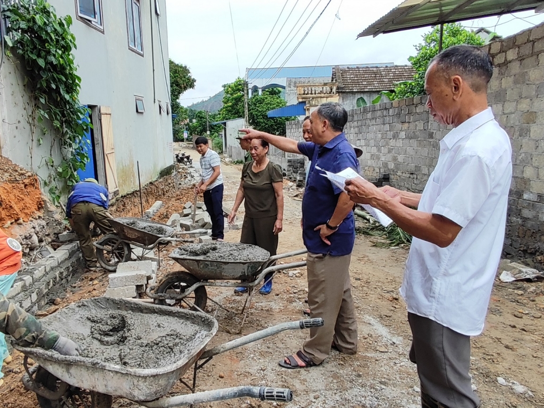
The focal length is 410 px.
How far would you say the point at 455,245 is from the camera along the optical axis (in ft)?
5.93

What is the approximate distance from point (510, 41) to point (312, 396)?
5.47 m

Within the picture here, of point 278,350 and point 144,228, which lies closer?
point 278,350

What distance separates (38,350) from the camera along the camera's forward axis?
1.97 m

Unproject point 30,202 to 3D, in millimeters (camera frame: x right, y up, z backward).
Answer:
(-3140, 20, -5066)

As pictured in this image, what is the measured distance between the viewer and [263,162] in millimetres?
4787

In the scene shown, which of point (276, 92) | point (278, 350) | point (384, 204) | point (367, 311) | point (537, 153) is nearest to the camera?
point (384, 204)

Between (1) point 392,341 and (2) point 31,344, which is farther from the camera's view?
(1) point 392,341

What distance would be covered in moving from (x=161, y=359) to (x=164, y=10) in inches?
563

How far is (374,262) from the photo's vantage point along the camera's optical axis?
644 cm

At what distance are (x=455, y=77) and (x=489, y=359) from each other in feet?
9.14

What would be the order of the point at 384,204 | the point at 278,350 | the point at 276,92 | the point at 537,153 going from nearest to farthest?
1. the point at 384,204
2. the point at 278,350
3. the point at 537,153
4. the point at 276,92

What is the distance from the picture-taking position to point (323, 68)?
177 ft

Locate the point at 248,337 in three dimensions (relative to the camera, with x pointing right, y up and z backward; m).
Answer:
(-0.14, -0.76, -2.32)

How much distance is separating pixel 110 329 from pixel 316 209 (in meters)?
1.69

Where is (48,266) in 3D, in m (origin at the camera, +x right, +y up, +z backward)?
(-2.75, -0.77, -4.80)

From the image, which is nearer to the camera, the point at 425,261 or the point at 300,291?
the point at 425,261

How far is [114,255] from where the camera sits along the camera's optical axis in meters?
6.02

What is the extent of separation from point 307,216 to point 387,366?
140cm

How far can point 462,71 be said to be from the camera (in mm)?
1765

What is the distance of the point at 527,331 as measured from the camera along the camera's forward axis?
13.6ft

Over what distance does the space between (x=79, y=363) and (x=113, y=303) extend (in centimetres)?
100

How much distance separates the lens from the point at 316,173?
10.1 ft
